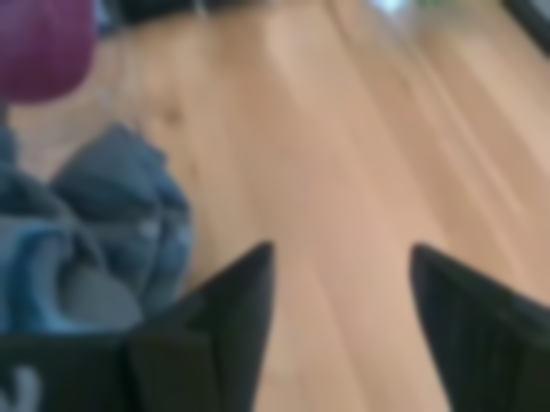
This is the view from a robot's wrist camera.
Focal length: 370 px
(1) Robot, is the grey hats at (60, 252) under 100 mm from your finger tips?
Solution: no
